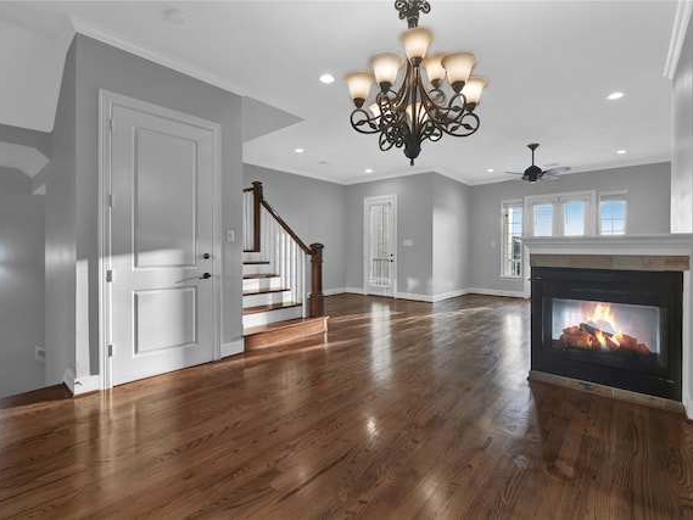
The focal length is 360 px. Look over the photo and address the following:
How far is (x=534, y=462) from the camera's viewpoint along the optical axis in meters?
1.86

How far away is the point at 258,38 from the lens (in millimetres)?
2923

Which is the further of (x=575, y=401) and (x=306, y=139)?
(x=306, y=139)

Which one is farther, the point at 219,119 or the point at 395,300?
the point at 395,300

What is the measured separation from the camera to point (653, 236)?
2514 mm

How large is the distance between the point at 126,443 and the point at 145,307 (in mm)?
1308

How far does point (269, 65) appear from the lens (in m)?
3.33

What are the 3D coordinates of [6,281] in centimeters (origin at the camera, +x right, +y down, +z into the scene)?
(-499, 32, 508)

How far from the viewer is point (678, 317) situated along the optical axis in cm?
247

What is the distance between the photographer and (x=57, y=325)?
3609mm

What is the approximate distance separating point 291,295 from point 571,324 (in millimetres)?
3308

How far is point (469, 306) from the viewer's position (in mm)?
7003

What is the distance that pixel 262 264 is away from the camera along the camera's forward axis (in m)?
5.35

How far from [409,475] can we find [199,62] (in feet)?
12.0

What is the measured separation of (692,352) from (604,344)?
51 cm

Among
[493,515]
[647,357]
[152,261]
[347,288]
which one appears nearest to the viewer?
[493,515]

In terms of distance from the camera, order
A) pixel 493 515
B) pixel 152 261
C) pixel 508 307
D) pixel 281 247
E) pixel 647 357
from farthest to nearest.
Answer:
1. pixel 508 307
2. pixel 281 247
3. pixel 152 261
4. pixel 647 357
5. pixel 493 515

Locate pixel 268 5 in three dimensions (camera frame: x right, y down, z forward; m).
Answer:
(-0.56, -1.83, 2.54)

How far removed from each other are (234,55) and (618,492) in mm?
3948

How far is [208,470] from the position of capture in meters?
1.77

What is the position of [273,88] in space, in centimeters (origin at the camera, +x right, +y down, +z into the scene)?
(-78, -184, 378)

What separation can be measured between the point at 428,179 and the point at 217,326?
18.1 ft

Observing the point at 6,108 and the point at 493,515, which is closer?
the point at 493,515
